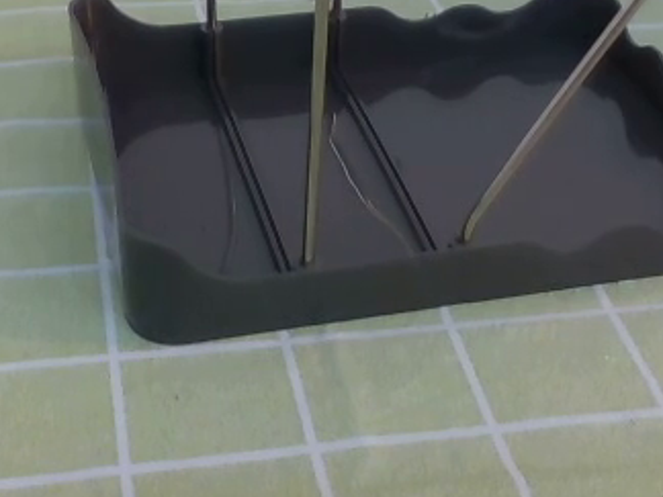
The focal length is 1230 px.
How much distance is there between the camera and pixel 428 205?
1.366 ft

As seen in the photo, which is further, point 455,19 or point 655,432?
point 455,19

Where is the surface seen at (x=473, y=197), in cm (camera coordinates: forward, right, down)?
(42.3, 4.8, -1.7)

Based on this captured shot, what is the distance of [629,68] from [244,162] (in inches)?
6.22

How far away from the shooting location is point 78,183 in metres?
0.415

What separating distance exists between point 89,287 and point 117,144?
2.99 inches

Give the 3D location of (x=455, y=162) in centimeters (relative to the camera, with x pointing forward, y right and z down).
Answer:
(43.8, 4.4, -3.0)

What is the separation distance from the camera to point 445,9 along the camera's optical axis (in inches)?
19.28

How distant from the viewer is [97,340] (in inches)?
14.01

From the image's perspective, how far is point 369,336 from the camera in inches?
14.32

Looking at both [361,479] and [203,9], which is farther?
[203,9]

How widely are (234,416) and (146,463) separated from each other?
2.8 cm

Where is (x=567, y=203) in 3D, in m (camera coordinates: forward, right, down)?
(0.420, 0.079, -0.015)

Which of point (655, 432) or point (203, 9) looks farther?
point (203, 9)

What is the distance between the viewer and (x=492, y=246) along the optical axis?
1.205ft

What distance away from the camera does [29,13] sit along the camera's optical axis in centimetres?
50.5

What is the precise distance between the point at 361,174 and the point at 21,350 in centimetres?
13.8

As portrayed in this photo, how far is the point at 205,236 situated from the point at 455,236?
81 mm

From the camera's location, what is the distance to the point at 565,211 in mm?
417

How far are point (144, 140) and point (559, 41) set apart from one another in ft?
0.573

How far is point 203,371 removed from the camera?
34.8 centimetres
